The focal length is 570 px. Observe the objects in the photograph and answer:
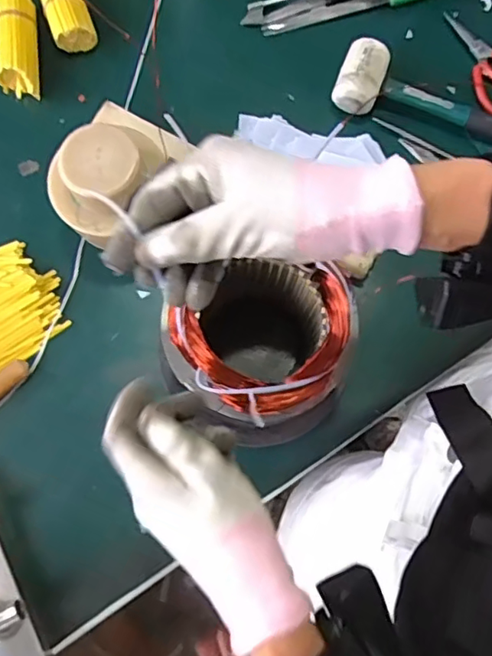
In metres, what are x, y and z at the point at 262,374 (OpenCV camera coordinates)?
(0.017, 0.048, 0.581)

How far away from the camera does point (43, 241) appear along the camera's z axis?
610 mm

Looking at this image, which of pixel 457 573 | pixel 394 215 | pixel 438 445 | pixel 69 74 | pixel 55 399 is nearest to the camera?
pixel 394 215

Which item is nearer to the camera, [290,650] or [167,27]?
[290,650]

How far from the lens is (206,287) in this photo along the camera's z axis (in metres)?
0.31

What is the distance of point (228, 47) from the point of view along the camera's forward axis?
2.179 feet

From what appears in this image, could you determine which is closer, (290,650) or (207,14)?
(290,650)

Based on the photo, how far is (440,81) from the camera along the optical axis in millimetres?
657

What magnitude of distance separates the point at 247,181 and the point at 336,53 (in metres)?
0.46

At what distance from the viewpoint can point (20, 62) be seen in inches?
23.97

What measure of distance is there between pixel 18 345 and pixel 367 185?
1.428 feet

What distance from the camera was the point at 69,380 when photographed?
589 mm

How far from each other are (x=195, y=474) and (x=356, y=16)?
0.58 meters

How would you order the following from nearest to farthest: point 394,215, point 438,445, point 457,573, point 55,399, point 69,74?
point 394,215, point 457,573, point 438,445, point 55,399, point 69,74

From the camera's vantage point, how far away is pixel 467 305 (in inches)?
12.53

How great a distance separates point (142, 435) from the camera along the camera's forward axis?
324 mm

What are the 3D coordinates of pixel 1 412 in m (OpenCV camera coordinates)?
(-0.245, 0.085, 0.573)

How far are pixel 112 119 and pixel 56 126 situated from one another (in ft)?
0.26

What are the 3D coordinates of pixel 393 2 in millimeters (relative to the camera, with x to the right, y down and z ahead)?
(173, -381, 666)

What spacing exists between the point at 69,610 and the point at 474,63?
2.394 feet

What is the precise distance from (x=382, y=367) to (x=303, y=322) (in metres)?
0.09

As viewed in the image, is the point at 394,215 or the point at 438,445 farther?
the point at 438,445

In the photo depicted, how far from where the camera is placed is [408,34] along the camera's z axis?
0.66 m
